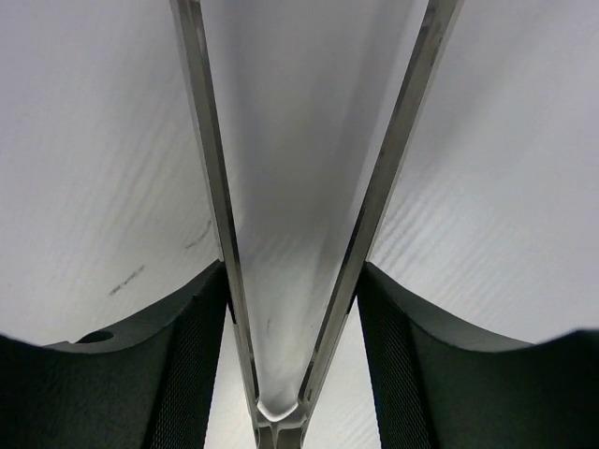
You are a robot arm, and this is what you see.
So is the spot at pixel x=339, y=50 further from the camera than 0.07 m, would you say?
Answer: yep
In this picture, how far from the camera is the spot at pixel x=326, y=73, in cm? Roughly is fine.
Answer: 12 cm
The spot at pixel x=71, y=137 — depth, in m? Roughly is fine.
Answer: 0.13 m
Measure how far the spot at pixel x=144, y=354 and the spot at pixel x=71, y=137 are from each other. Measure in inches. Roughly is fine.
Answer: 4 in
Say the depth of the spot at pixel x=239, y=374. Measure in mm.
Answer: 179 mm
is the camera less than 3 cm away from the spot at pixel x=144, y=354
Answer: nope
